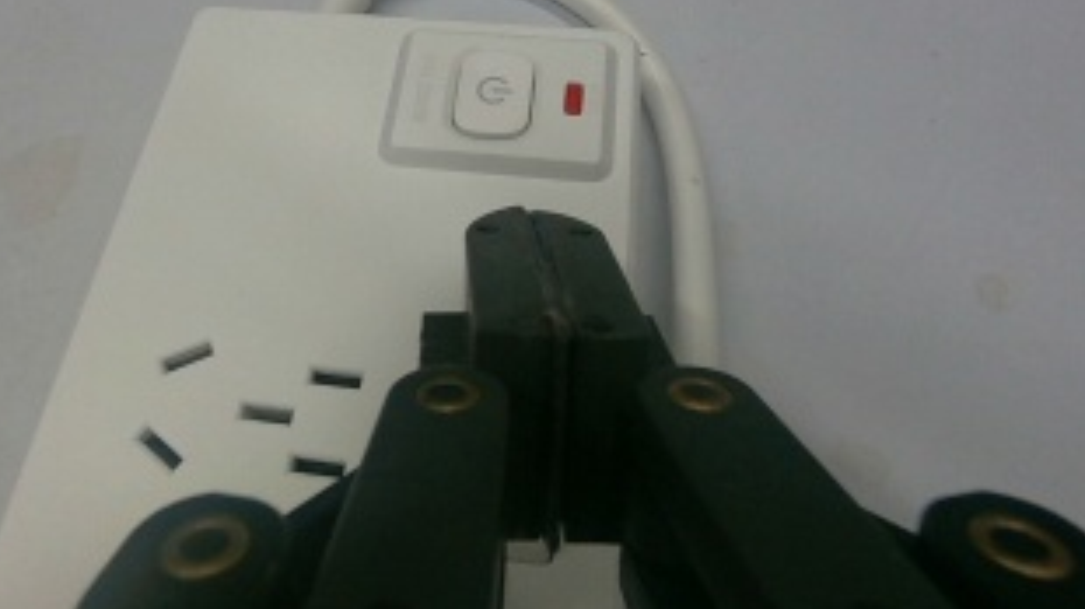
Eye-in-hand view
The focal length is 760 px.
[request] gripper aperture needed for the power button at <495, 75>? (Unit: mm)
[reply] Around 13 mm.
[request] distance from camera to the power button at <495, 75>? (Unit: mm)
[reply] Around 130 mm.
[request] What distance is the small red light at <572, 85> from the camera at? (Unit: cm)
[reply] Around 12.9 cm.
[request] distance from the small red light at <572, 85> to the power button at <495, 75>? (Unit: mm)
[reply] Around 13 mm.
